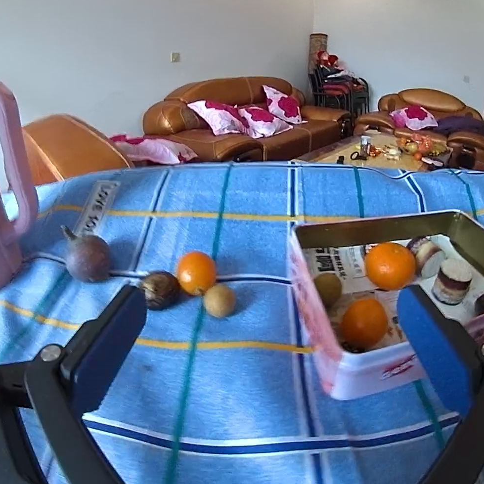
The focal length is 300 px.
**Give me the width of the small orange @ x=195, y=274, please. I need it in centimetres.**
Somewhere near 3.4 cm.

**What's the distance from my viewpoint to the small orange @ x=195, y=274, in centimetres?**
It's roughly 24.3 cm from the lens.

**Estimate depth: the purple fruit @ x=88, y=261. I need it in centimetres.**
I'd say 23.9 cm.

